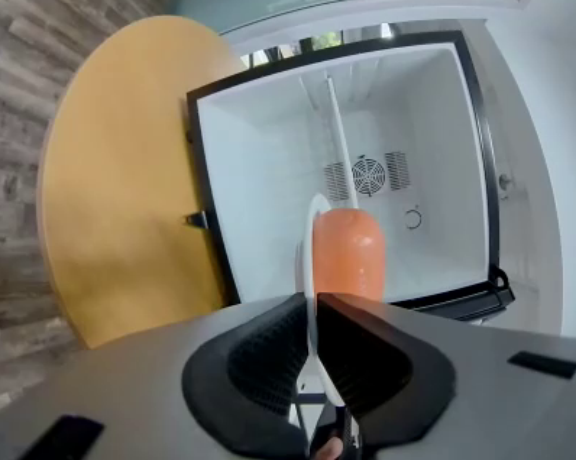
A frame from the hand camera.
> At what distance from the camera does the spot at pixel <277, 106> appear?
I'd estimate 38.6 cm.
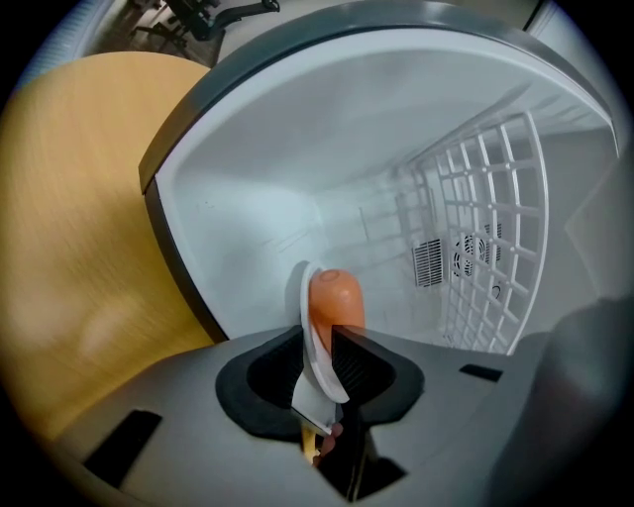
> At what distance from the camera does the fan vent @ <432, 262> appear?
I'd estimate 23.4 cm.
